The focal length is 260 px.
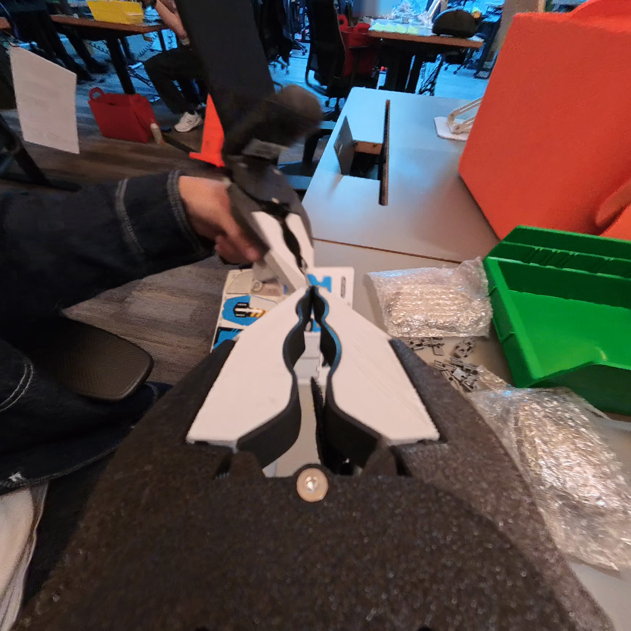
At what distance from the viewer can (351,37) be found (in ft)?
6.907

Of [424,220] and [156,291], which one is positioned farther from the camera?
[156,291]

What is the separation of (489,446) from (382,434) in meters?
0.024

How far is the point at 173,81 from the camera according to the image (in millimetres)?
2326

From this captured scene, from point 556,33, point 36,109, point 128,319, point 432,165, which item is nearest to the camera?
point 556,33

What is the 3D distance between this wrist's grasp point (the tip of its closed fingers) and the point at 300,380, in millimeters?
174

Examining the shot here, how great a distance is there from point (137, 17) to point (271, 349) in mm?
3217

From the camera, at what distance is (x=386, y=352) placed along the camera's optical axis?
0.089 metres

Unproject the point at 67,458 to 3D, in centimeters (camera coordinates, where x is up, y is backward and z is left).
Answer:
(-14.7, -27.2, 25.5)

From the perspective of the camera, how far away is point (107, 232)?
277 mm

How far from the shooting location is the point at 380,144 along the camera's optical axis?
78.9 centimetres

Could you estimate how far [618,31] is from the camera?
11.42 inches

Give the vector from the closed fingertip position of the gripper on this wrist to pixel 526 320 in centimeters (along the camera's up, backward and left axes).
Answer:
(-2.2, -22.9, -30.4)

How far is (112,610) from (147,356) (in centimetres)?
35.1

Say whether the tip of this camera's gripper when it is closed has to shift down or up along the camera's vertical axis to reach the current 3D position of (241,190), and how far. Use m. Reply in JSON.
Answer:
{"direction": "up", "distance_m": 0.103}

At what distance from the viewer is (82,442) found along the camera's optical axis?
0.959ft

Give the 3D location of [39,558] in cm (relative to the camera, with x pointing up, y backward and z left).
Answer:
(-22.1, -24.1, 25.1)

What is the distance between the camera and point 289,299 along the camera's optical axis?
118mm

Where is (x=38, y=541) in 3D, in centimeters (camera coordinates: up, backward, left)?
(-21.1, -24.7, 25.8)

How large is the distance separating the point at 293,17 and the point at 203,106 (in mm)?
3567

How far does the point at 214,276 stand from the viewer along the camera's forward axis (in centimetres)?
133.7

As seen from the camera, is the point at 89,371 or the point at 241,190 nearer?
the point at 241,190

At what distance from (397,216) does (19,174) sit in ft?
8.661

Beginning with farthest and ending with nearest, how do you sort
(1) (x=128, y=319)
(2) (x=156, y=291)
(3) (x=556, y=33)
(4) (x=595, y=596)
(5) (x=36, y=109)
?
1. (5) (x=36, y=109)
2. (2) (x=156, y=291)
3. (1) (x=128, y=319)
4. (3) (x=556, y=33)
5. (4) (x=595, y=596)

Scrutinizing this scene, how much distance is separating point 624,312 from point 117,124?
3.254 meters

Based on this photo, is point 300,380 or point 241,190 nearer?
point 241,190

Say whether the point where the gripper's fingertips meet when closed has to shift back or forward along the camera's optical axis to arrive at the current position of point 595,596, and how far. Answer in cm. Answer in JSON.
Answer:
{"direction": "forward", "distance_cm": 5.4}
